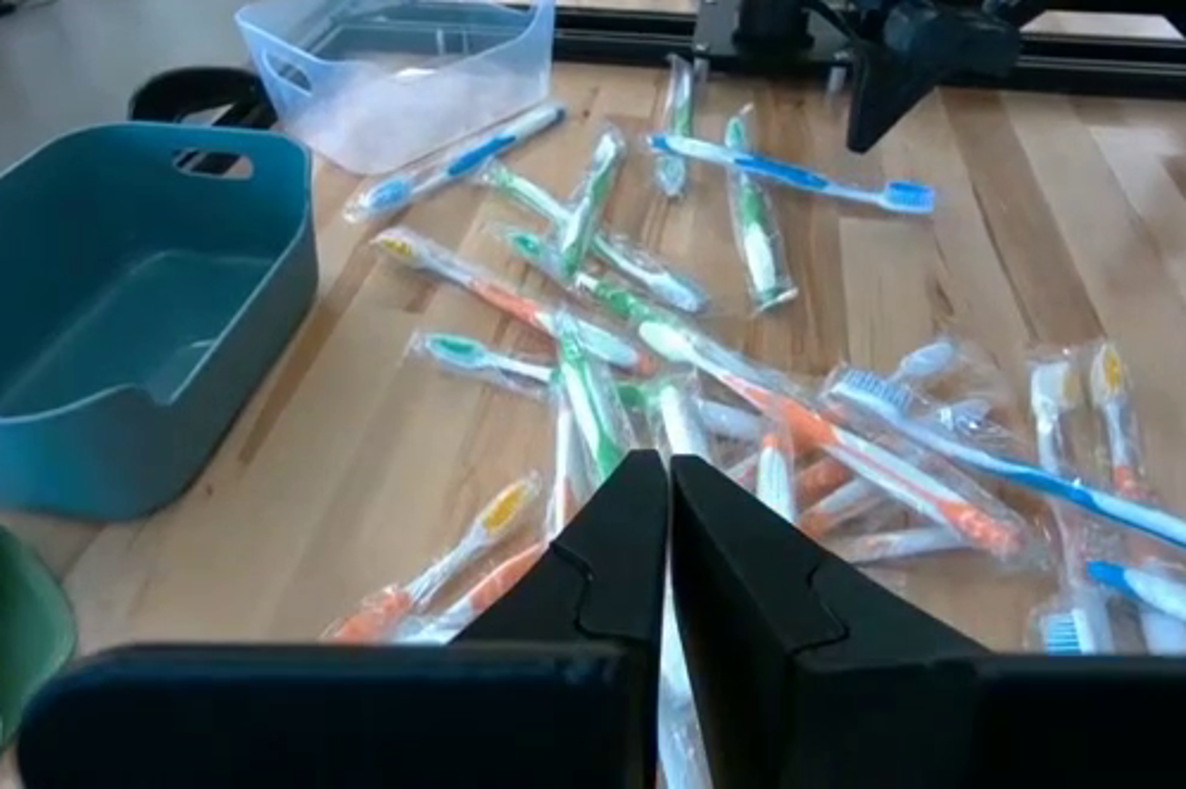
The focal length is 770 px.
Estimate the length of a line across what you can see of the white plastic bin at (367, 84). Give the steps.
True span ≈ 20.3 cm
Edges: (275, 102), (552, 15)
Span in the image = √((552 - 275)² + (102 - 15)²) = 290 px
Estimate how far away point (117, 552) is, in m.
0.310
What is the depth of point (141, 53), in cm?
283.2
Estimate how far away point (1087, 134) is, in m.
0.552
